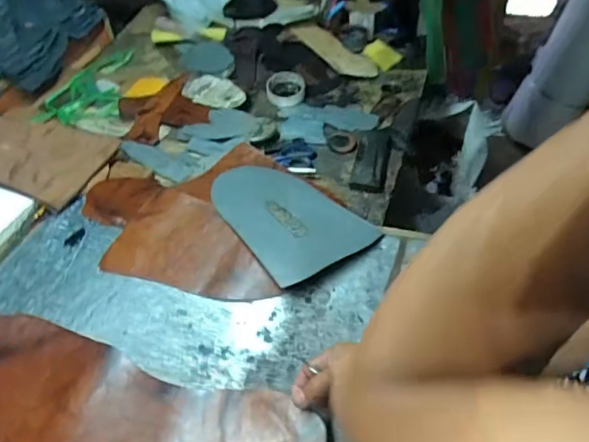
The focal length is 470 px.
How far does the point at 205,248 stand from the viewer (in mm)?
698

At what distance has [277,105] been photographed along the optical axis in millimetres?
1020

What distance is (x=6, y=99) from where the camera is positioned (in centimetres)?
99.9

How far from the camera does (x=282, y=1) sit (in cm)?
126.2

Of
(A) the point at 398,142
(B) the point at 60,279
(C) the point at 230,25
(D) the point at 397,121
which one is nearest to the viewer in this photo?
(B) the point at 60,279

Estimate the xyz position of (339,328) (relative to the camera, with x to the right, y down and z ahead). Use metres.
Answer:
(0.056, 0.133, 0.587)

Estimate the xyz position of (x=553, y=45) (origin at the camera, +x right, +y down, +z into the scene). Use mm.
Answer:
(1076, -729, 1978)

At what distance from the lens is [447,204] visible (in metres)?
1.06

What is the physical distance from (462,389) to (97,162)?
77.9 centimetres

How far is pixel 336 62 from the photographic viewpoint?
109.2 centimetres

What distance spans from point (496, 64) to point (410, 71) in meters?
1.64

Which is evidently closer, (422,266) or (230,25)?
(422,266)

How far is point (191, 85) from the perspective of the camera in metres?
1.07

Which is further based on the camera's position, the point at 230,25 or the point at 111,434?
the point at 230,25

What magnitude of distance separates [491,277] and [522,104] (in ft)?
7.08

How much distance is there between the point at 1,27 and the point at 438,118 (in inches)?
39.49

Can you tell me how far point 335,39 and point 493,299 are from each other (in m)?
1.11

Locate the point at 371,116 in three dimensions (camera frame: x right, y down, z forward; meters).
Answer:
(0.160, -0.217, 0.982)

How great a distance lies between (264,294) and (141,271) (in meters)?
0.19

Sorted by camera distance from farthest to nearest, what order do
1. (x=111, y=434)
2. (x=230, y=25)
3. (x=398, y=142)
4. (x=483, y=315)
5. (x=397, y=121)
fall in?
(x=230, y=25) → (x=397, y=121) → (x=398, y=142) → (x=111, y=434) → (x=483, y=315)

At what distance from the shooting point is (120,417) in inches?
20.98

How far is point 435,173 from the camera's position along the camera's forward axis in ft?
3.93

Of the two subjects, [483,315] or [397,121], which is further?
[397,121]
